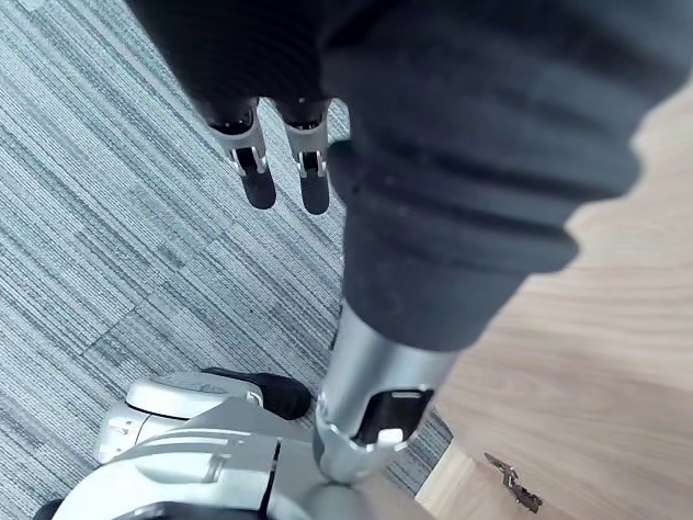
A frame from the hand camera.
Determine the distance from the spot at pixel (88, 259) to the carpet located at (105, 218). (Unit: cm) Write numbers in words.
Answer:
Seven centimetres
Next, the distance between the spot at pixel (26, 499) and the spot at pixel (586, 207). (Unit: cm) Write numbers in words.
Answer:
Seventy-four centimetres
Could you check if the carpet located at (105, 218) is closer to the camera than 120 centimetres? Yes or no?
Answer:
Yes
Checking: how far is the spot at pixel (29, 504) from my camera right now in cm? Write numbers in words.
Answer:
Forty-six centimetres
Who is nearer to the camera, the spot at pixel (143, 443) or the spot at pixel (26, 499)?
Answer:
The spot at pixel (143, 443)
Which is closer to where the photo was taken from, the spot at pixel (23, 241) or the spot at pixel (586, 207)?
Answer:
The spot at pixel (586, 207)
What's the z-distance of the spot at pixel (224, 238) from the camera in cm? Write numbers in words.
Answer:
Sixty centimetres
what is distance between the spot at pixel (29, 504) and the spot at pixel (143, 443)
(Unit: cm) Write numbers in words.
Answer:
Fifty-eight centimetres
